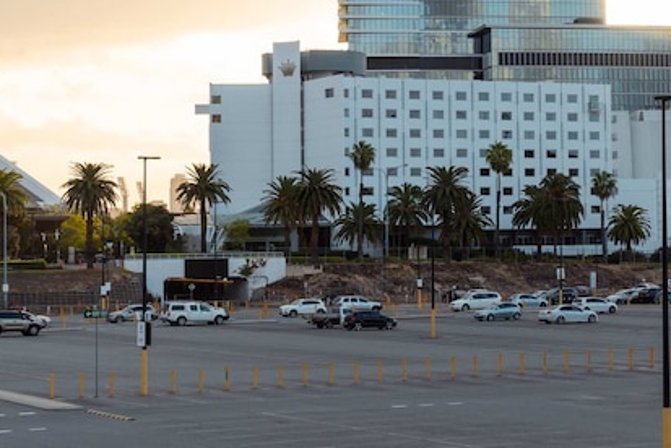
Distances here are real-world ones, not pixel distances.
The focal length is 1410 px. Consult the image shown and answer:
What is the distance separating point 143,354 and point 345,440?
1641cm

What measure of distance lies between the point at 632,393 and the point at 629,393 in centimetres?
11

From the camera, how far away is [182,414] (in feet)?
148

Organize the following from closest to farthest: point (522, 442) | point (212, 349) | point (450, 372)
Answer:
point (522, 442) → point (450, 372) → point (212, 349)

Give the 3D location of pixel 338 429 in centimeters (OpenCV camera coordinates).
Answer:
(10, 587, 4061)

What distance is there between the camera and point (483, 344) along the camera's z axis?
7532cm

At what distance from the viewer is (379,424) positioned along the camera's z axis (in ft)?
137

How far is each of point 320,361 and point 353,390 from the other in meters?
13.9

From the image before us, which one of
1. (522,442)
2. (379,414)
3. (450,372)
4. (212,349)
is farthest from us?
(212,349)

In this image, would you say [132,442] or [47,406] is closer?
[132,442]

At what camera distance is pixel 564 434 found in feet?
129

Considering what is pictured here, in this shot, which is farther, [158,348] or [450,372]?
[158,348]

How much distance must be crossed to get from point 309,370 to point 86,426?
19.6 meters

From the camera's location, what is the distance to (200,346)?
3054 inches

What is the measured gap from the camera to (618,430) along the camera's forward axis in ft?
130

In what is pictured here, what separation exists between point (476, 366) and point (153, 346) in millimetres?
22515

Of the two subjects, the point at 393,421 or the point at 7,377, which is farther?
the point at 7,377

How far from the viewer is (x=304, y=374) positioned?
179ft

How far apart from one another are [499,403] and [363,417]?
6.14 meters

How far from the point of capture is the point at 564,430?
131 feet

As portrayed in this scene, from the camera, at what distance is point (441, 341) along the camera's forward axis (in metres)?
78.4

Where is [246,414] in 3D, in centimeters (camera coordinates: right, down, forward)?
(-280, 599, 4468)

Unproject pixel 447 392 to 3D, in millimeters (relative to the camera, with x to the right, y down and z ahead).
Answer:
(4062, 6085, 51298)
